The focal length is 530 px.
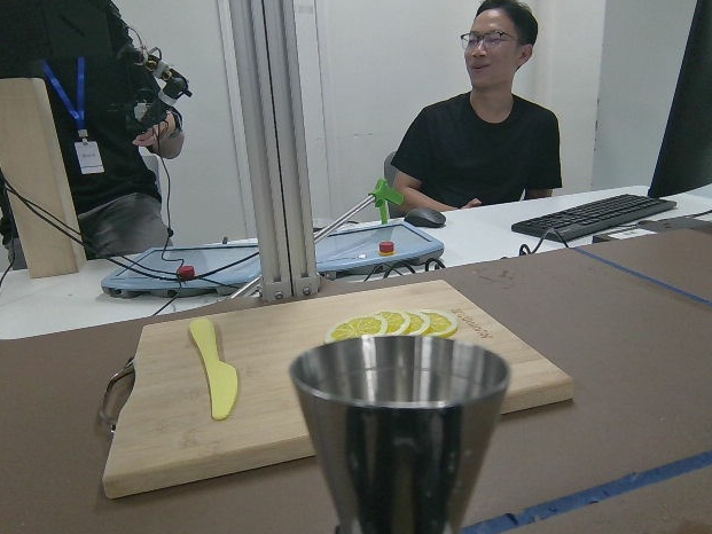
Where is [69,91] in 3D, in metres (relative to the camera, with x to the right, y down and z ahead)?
(-0.752, -0.462, 1.396)

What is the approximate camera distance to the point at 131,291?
3.141ft

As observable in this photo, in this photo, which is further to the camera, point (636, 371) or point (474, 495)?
point (636, 371)

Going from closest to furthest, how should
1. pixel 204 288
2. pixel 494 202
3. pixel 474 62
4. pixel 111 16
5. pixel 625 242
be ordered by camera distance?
pixel 625 242, pixel 204 288, pixel 111 16, pixel 474 62, pixel 494 202

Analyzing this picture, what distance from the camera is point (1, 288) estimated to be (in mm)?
1072

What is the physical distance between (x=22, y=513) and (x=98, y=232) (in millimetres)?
1186

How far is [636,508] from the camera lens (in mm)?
298

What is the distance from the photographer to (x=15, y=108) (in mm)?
1023

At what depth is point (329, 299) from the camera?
1.893ft

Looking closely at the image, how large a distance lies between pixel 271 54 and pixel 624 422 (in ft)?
1.493

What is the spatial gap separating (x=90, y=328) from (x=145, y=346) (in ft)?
0.437

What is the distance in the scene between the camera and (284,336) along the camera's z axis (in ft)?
1.627

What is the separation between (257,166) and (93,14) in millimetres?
702

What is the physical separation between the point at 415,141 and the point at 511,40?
1.337 ft

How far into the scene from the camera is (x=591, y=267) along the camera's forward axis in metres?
0.671

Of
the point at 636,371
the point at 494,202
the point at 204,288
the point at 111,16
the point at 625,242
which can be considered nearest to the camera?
the point at 636,371

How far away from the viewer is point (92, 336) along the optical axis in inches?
22.21

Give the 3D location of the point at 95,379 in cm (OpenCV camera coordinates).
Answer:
(-23.3, 10.1, 47.5)

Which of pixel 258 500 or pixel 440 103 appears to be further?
pixel 440 103

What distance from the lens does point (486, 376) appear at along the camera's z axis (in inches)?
5.40

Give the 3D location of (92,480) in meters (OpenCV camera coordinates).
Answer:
(-0.173, 0.140, 0.348)

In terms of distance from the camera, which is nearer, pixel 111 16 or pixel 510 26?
pixel 111 16

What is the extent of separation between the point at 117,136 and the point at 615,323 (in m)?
1.369
